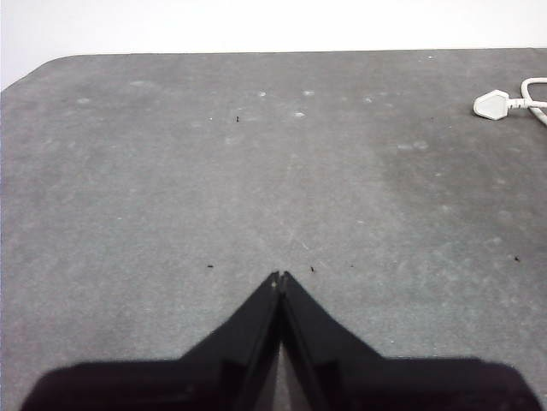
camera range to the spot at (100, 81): 57.8 cm
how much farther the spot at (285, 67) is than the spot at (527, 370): 41.3 cm
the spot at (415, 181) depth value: 36.0 cm
